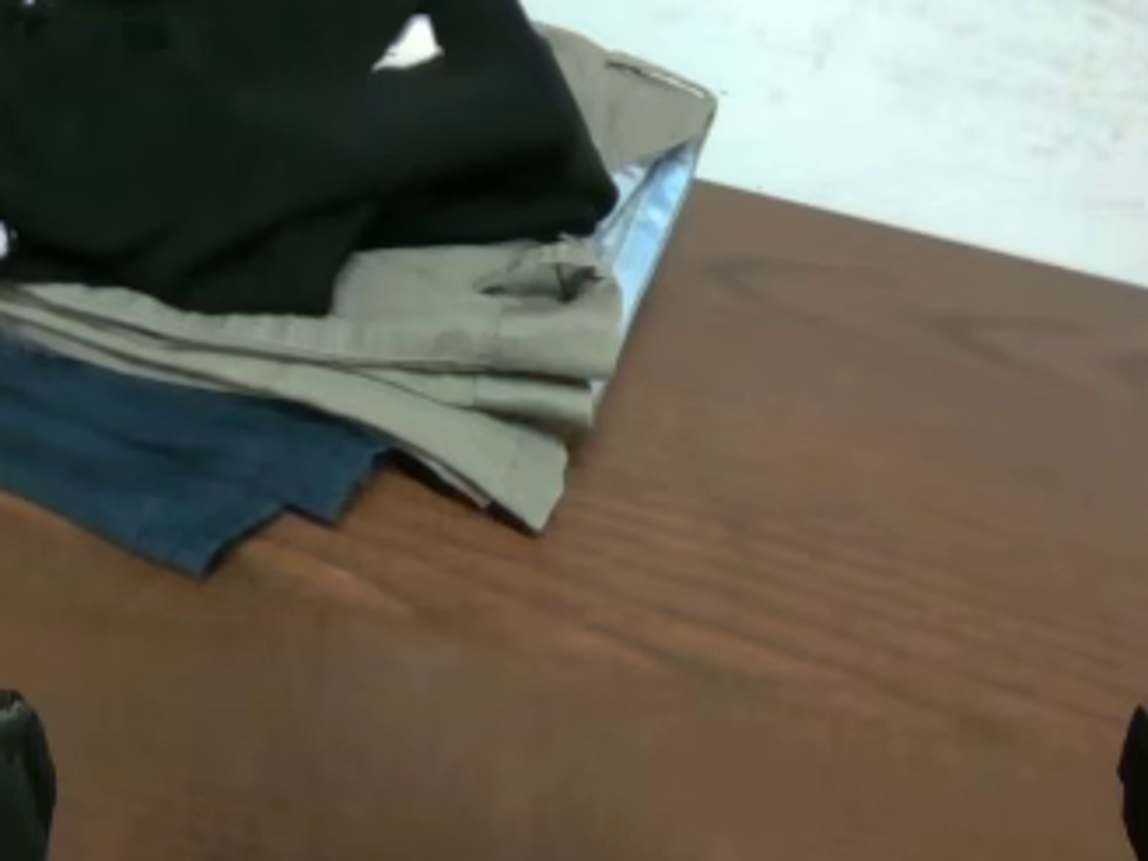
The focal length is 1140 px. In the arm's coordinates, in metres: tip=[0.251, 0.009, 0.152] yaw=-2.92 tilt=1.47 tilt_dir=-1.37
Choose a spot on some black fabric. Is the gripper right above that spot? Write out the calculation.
Black fabric: pixel (183, 148)
Where the gripper would land: below the picture
Gap right in the picture ≈ -0.105 m
Gap up in the picture ≈ 0.250 m
Picture right, in the arm's axes = (cos(yaw), sin(yaw)) = (cos(-2.92), sin(-2.92)) = (-0.976, -0.220)
Picture up, in the arm's axes = (-sin(yaw), cos(yaw)) = (0.220, -0.976)
Move = gap right × picture right + gap up × picture up = -0.105 × (-0.976, -0.220) + 0.250 × (0.220, -0.976) = (0.157, -0.221) m
New position = tip + move = (0.251, 0.009) + (0.157, -0.221) = (0.408, -0.212) m
Length of the move = √(0.157² + (-0.221)²) = 0.271 m
Lined up (within 0.02 m)? 0.271 ≥ 0.02, so no
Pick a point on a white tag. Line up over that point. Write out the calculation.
White tag: pixel (411, 50)
Where the gripper would land: below the picture
Gap right in the picture ≈ -0.052 m
Gap up in the picture ≈ 0.345 m
Picture right, in the arm's axes = (cos(yaw), sin(yaw)) = (cos(-2.92), sin(-2.92)) = (-0.976, -0.220)
Picture up, in the arm's axes = (-sin(yaw), cos(yaw)) = (0.220, -0.976)
Move = gap right × picture right + gap up × picture up = -0.052 × (-0.976, -0.220) + 0.345 × (0.220, -0.976) = (0.127, -0.325) m
New position = tip + move = (0.251, 0.009) + (0.127, -0.325) = (0.378, -0.316) m
Length of the move = √(0.127² + (-0.325)²) = 0.349 m
Lined up to begin with (within 0.02 m)? 0.349 ≥ 0.02, so no
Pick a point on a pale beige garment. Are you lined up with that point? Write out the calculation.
Pale beige garment: pixel (456, 355)
Where the gripper would land: below the picture
Gap right in the picture ≈ -0.014 m
Gap up in the picture ≈ 0.220 m
Picture right, in the arm's axes = (cos(yaw), sin(yaw)) = (cos(-2.92), sin(-2.92)) = (-0.976, -0.220)
Picture up, in the arm's axes = (-sin(yaw), cos(yaw)) = (0.220, -0.976)
Move = gap right × picture right + gap up × picture up = -0.014 × (-0.976, -0.220) + 0.220 × (0.220, -0.976) = (0.062, -0.212) m
New position = tip + move = (0.251, 0.009) + (0.062, -0.212) = (0.313, -0.203) m
Length of the move = √(0.062² + (-0.212)²) = 0.221 m
Lined up (within 0.02 m)? 0.221 ≥ 0.02, so no
